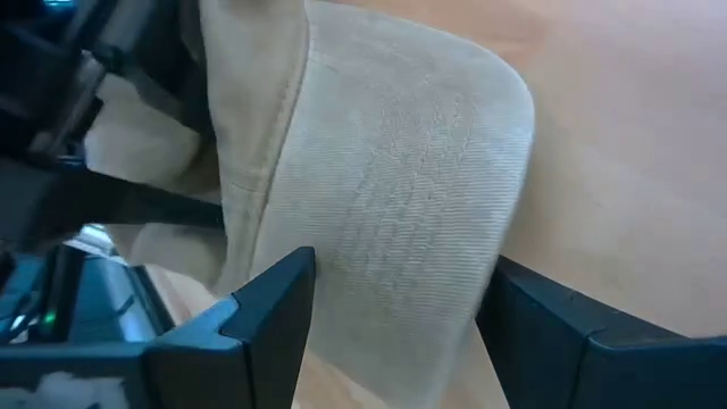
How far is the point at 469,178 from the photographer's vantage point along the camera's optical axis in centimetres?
9.3

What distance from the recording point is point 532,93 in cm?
11.7

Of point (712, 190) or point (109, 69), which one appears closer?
point (712, 190)

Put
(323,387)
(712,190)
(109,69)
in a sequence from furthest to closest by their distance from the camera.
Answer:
(323,387) → (109,69) → (712,190)

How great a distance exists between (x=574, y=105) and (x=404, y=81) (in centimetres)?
5.2

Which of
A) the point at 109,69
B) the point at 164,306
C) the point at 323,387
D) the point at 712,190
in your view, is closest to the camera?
the point at 712,190

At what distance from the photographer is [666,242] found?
0.316 ft

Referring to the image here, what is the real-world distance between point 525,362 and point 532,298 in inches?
0.58

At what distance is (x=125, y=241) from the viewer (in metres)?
0.145

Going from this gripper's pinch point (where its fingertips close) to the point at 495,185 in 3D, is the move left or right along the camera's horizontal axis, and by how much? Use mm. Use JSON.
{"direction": "right", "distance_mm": 22}

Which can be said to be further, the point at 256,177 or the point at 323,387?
the point at 323,387

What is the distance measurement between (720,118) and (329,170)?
101 millimetres

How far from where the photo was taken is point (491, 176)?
9.1 cm

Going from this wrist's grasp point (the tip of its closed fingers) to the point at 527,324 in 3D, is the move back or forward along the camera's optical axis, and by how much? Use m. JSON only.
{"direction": "back", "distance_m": 0.035}

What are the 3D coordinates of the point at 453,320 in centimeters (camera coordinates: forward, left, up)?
(9.2, -2.3, -2.9)

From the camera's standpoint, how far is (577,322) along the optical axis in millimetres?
62

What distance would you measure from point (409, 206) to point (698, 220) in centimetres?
7.3

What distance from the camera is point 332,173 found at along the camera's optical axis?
4.43 inches

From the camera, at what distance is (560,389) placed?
65 mm

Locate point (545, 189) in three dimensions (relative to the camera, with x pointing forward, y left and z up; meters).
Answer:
(0.115, -0.058, 0.005)

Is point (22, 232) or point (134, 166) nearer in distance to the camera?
point (22, 232)

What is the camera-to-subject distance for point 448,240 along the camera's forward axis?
93 millimetres

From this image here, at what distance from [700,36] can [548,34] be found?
0.036 meters

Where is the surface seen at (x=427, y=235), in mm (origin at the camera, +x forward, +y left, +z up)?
(96, -17, -8)

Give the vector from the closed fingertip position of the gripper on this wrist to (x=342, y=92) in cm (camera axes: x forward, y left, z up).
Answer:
(0.6, 1.6, 5.4)

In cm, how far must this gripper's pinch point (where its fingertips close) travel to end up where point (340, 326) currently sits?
2.5

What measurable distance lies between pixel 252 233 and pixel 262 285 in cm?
5.4
